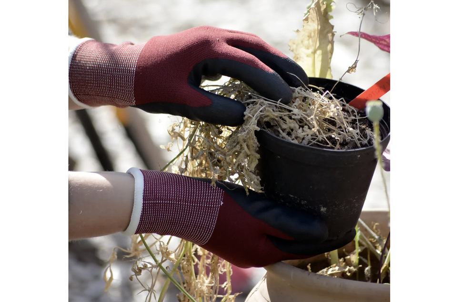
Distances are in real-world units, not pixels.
[INFO] the spot at pixel (346, 193) / the spot at pixel (215, 210) distance: 118mm
[INFO] 3D dist the maroon gardening glove at pixel (181, 74) to the black plastic plant pot at pixel (321, 170): 152mm
[INFO] the black plastic plant pot depth value: 558mm
